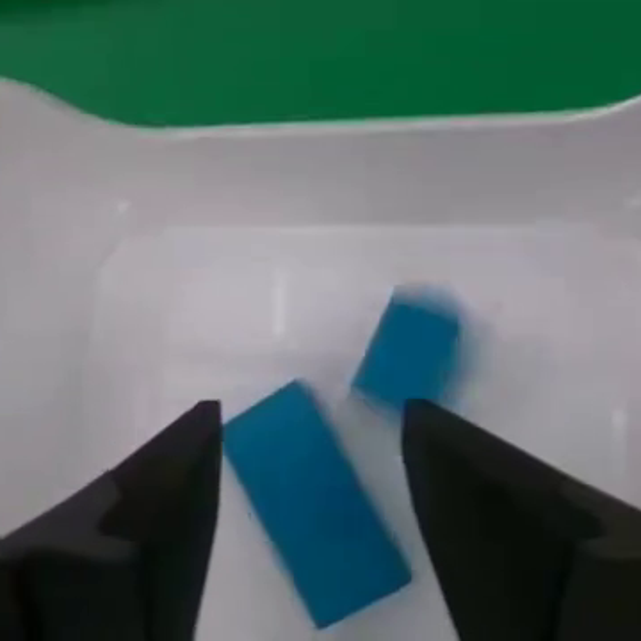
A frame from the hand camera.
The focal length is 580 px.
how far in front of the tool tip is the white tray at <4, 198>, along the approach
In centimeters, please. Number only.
5.4
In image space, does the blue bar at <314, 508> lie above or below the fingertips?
below
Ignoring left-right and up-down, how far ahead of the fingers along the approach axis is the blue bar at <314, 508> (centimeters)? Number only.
3.0
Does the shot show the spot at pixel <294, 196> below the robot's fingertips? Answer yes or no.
no
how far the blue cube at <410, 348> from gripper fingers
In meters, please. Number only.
0.050
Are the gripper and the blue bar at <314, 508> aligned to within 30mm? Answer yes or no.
no
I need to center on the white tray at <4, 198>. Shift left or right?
left
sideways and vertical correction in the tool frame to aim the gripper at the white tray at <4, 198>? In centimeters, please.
7.5 left, 3.4 up
